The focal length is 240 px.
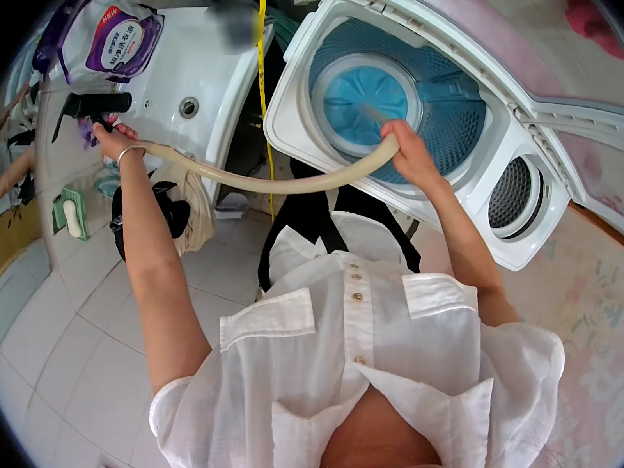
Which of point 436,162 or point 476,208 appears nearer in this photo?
point 476,208

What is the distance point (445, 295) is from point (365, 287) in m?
0.083

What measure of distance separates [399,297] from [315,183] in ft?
0.742

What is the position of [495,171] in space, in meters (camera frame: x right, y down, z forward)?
(0.390, -0.142, 0.390)

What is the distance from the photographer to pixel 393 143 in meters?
0.361

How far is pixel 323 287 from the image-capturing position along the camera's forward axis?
0.829 ft

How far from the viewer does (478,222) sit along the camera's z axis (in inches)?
18.55

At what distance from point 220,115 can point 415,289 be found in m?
0.464

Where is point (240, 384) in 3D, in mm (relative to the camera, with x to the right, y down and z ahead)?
(-67, 132, 175)

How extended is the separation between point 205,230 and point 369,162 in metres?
0.363

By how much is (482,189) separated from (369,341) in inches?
17.23

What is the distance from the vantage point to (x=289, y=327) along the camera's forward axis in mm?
213

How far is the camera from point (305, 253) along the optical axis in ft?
1.315

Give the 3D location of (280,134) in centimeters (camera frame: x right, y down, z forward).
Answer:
(-5.6, -17.3, 39.2)

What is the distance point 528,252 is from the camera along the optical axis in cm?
48.9

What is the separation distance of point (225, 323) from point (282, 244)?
219mm

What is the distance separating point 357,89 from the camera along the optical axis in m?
0.772

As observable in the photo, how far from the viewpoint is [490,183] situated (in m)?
0.406

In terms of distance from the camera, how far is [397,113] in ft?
2.649
